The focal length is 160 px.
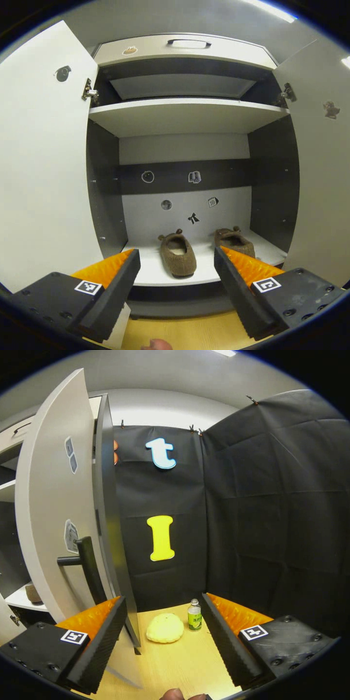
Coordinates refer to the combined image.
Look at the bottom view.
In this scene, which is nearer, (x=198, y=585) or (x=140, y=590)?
(x=140, y=590)

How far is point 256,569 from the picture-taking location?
74.9cm

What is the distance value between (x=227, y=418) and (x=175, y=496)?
28.51 inches

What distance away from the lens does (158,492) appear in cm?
97.8

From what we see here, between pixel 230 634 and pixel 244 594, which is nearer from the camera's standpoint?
pixel 230 634

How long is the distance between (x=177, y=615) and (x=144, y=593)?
1.063 ft

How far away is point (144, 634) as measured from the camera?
0.567 m

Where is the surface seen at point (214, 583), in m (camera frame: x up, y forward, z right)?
(-0.493, 1.069, 0.310)

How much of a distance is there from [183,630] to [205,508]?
89.2 cm

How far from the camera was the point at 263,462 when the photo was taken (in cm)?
63.1

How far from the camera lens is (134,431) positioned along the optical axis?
0.902m

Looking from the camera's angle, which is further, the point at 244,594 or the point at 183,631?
the point at 244,594

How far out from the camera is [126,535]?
2.963 feet

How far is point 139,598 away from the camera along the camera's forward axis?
0.940 meters

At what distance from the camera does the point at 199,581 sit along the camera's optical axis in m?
1.124

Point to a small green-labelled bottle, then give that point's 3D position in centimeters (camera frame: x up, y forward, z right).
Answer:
[193,616], at (-43.5, 55.3, 9.0)

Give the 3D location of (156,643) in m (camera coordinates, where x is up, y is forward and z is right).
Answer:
(-0.602, 0.503, -0.066)

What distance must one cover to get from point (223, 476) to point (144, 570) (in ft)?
2.801
